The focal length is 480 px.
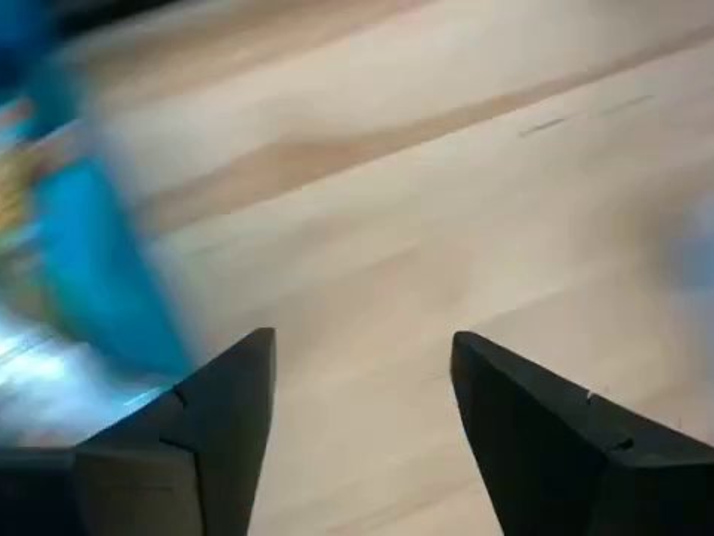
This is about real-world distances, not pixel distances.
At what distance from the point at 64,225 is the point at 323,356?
116mm

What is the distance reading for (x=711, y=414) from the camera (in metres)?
0.24

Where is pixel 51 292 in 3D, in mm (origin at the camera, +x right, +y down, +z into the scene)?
(-102, 8, 154)

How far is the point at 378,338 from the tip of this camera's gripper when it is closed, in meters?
0.11

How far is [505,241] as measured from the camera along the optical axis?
0.23m

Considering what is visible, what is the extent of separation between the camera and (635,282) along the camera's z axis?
0.24 metres

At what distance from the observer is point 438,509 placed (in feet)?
0.73

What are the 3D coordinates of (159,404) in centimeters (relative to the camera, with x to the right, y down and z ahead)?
(-2.8, 2.0, 6.7)

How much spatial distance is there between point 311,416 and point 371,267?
0.237ft

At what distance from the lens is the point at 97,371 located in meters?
0.15

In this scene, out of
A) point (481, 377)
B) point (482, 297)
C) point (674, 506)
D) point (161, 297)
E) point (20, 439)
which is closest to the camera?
point (674, 506)

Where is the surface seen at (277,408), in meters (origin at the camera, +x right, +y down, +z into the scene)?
(-0.036, 0.063, 0.214)

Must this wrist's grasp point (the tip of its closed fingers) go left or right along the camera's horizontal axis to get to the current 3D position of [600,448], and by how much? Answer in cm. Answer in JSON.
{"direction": "right", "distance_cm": 2.6}

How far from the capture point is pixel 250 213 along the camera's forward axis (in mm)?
213

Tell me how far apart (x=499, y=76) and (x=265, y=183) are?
120mm

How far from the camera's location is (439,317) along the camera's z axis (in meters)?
0.22

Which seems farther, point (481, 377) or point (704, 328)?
point (704, 328)

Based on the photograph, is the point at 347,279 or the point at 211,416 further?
the point at 347,279

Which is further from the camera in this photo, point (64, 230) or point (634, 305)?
point (634, 305)

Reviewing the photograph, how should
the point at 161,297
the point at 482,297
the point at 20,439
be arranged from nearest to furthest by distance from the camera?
1. the point at 20,439
2. the point at 161,297
3. the point at 482,297

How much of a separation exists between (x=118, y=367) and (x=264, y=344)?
9.0 cm

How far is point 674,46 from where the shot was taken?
24.2 cm

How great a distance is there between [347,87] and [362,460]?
0.17m

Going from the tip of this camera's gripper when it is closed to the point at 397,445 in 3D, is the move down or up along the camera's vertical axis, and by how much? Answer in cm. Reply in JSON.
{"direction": "down", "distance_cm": 6.1}

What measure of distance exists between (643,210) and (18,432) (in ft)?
0.90

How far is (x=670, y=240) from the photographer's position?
0.24 metres

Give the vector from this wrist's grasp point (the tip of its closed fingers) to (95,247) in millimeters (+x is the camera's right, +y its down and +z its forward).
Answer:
(-97, -27, 56)
